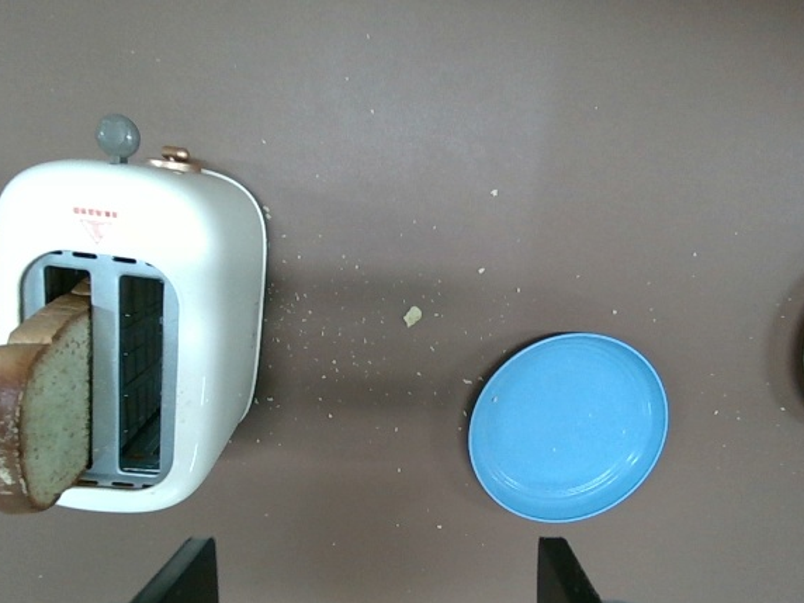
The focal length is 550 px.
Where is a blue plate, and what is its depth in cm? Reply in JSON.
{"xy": [569, 420], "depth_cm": 54.0}
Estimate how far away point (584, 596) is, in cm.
11.6
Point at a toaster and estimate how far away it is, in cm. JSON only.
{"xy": [163, 235], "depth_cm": 30.9}
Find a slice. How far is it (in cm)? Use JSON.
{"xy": [33, 404], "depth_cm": 26.8}
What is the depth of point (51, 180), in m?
0.298
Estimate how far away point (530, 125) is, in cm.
46.7
